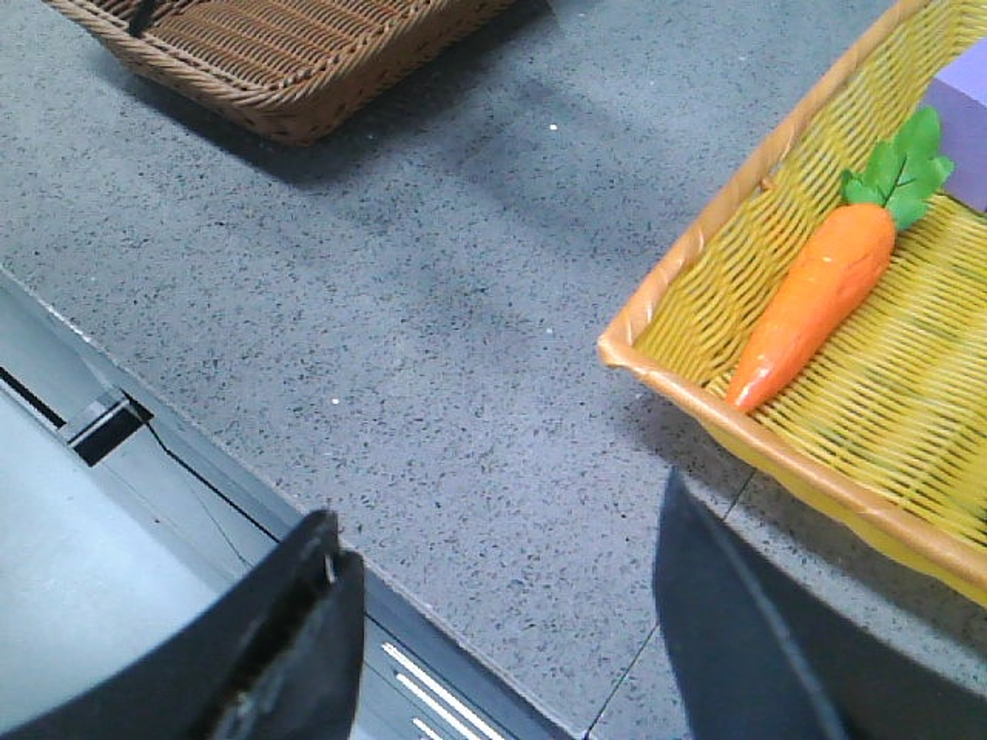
> From the camera's own point of view, is the yellow basket at (875, 438) toward its right or left?
right
> Which side edge, left or right, would the toy carrot leave the frame through if it took the longest horizontal path out?
left
